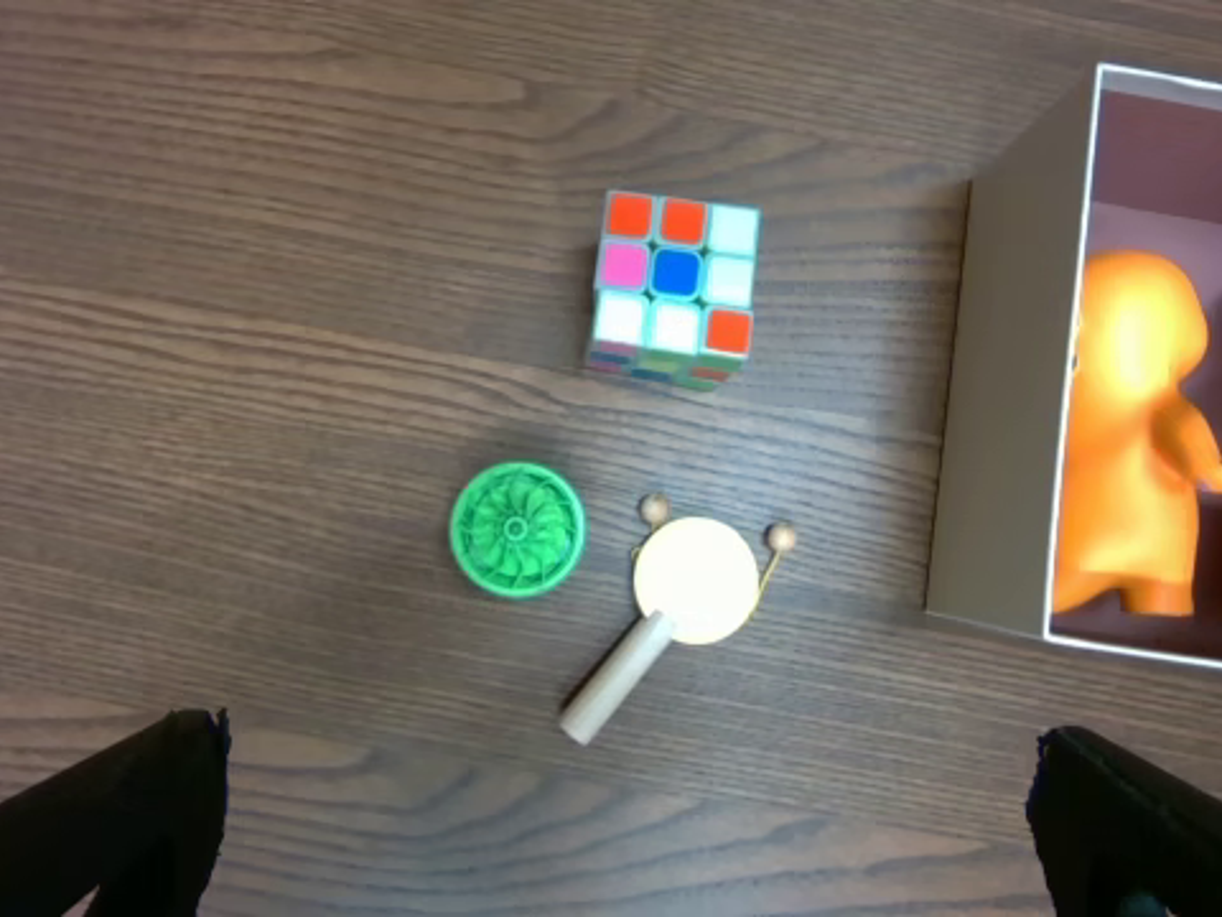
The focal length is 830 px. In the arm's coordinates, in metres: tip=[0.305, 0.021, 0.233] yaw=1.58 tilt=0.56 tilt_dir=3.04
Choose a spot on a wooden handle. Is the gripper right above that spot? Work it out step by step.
Wooden handle: at (640, 648)
Spot straight below the gripper: (591, 606)
Gap right in the image ≈ 0.019 m
Gap up in the image ≈ -0.015 m
Image right, in the arm's axes = (cos(yaw), sin(yaw)) = (cos(1.58), sin(1.58)) = (-0.009, 1.000)
Image up, in the arm's axes = (-sin(yaw), cos(yaw)) = (-1.000, -0.009)
Move = gap right × image right + gap up × image up = 0.019 × (-0.009, 1.000) + (-0.015) × (-1.000, -0.009) = (0.015, 0.019) m
Goal = tip + move = (0.305, 0.021) + (0.015, 0.019) = (0.320, 0.040) m
Length of the move = √(0.015² + 0.019²) = 0.024 m
Lined up (within 0.02 m)? 0.024 ≥ 0.02, so no
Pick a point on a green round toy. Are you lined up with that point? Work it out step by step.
Green round toy: at (520, 513)
Spot straight below the gripper: (591, 606)
Gap right in the image ≈ -0.029 m
Gap up in the image ≈ 0.037 m
Image right, in the arm's axes = (cos(yaw), sin(yaw)) = (cos(1.58), sin(1.58)) = (-0.009, 1.000)
Image up, in the arm's axes = (-sin(yaw), cos(yaw)) = (-1.000, -0.009)
Move = gap right × image right + gap up × image up = -0.029 × (-0.009, 1.000) + 0.037 × (-1.000, -0.009) = (-0.037, -0.029) m
Goal = tip + move = (0.305, 0.021) + (-0.037, -0.029) = (0.268, -0.008) m
Length of the move = √((-0.037)² + (-0.029)²) = 0.047 m
Lined up (within 0.02 m)? 0.047 ≥ 0.02, so no
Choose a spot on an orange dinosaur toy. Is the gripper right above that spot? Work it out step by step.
Orange dinosaur toy: at (1144, 449)
Spot straight below the gripper: (591, 606)
Gap right in the image ≈ 0.193 m
Gap up in the image ≈ 0.060 m
Image right, in the arm's axes = (cos(yaw), sin(yaw)) = (cos(1.58), sin(1.58)) = (-0.009, 1.000)
Image up, in the arm's axes = (-sin(yaw), cos(yaw)) = (-1.000, -0.009)
Move = gap right × image right + gap up × image up = 0.193 × (-0.009, 1.000) + 0.060 × (-1.000, -0.009) = (-0.062, 0.192) m
Goal = tip + move = (0.305, 0.021) + (-0.062, 0.192) = (0.243, 0.213) m
Length of the move = √((-0.062)² + 0.192²) = 0.202 m
Lined up (within 0.02 m)? 0.202 ≥ 0.02, so no
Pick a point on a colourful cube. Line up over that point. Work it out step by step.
Colourful cube: at (673, 322)
Spot straight below the gripper: (591, 606)
Gap right in the image ≈ 0.026 m
Gap up in the image ≈ 0.103 m
Image right, in the arm's axes = (cos(yaw), sin(yaw)) = (cos(1.58), sin(1.58)) = (-0.009, 1.000)
Image up, in the arm's axes = (-sin(yaw), cos(yaw)) = (-1.000, -0.009)
Move = gap right × image right + gap up × image up = 0.026 × (-0.009, 1.000) + 0.103 × (-1.000, -0.009) = (-0.103, 0.025) m
Goal = tip + move = (0.305, 0.021) + (-0.103, 0.025) = (0.202, 0.046) m
Length of the move = √((-0.103)² + 0.025²) = 0.106 m
Lined up to begin with (within 0.02 m)? 0.106 ≥ 0.02, so no
